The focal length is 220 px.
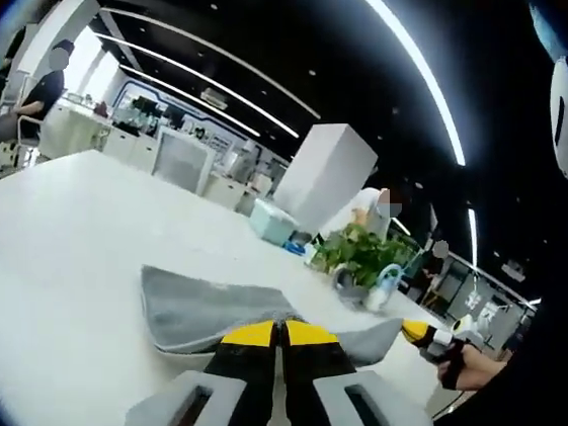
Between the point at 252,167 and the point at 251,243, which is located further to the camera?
the point at 252,167

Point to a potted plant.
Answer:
[361, 253]

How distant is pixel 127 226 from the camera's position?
39.3 cm

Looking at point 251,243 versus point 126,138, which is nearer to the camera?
point 251,243

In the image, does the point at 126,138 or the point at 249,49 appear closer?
the point at 126,138

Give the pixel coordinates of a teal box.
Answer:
[272, 222]

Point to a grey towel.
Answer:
(211,306)

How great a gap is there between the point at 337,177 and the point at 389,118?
4.519 ft

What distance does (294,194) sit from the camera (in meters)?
3.78

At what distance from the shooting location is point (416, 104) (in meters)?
2.17

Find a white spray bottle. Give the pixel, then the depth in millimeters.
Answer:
(382,286), 744 millimeters

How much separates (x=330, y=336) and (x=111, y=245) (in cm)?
40.5

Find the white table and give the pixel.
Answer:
(54, 241)

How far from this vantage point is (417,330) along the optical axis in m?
0.26

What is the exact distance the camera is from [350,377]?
2.11 inches

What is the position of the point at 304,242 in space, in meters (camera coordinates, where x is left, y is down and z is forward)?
(-0.098, 0.143, 1.039)

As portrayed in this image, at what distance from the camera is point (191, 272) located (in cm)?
39.8

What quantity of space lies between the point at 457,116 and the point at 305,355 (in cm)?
282.5

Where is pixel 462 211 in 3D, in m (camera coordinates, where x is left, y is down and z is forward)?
(-3.689, -0.079, 3.310)

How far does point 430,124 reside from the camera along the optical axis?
230.5cm

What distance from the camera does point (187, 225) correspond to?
0.62 m

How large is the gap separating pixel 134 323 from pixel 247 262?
16.79 inches
